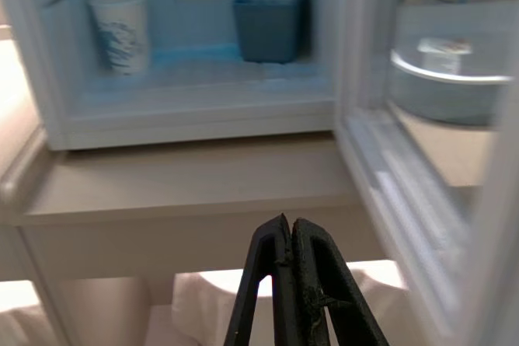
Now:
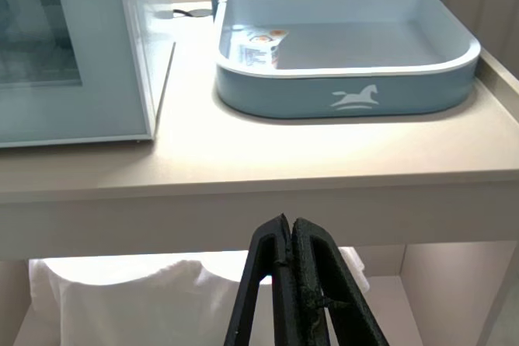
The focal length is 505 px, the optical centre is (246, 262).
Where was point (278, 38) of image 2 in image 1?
[465, 47]
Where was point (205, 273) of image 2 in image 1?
[369, 281]
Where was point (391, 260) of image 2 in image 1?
hidden
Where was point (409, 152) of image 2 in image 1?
out of view
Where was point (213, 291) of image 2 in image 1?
[376, 299]
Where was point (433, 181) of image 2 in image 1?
out of view
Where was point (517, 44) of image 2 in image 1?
out of view
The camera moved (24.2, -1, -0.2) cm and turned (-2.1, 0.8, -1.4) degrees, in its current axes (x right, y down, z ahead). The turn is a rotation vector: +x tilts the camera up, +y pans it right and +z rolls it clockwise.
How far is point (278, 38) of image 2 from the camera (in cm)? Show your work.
Same point in image 1: (465, 47)
Lens distortion: small
Corrected for the turn = (465, 47) rotated by (2.1, -0.8, 1.4) degrees = (466, 32)
Parallax in x = 466 − 278 = 188 px
Pixels from centre = 466 − 246 = 220 px
Depth = (focal length × move right − pixels from centre × move ahead) ÷ parallax = (505 × 24.2 − 220 × (-0.2)) ÷ 188 = (12221 − (-44)) ÷ 188 = 12265 ÷ 188 = 65.2 cm
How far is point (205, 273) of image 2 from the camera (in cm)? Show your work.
Same point in image 1: (369, 281)
Lens distortion: small
Corrected for the turn = (369, 281) rotated by (2.1, -0.8, 1.4) degrees = (361, 265)
Parallax in x = 361 − 205 = 156 px
Pixels from centre = 361 − 246 = 115 px
Depth = (focal length × move right − pixels from centre × move ahead) ÷ parallax = (505 × 24.2 − 115 × (-0.2)) ÷ 156 = (12221 − (-23)) ÷ 156 = 12244 ÷ 156 = 78.5 cm
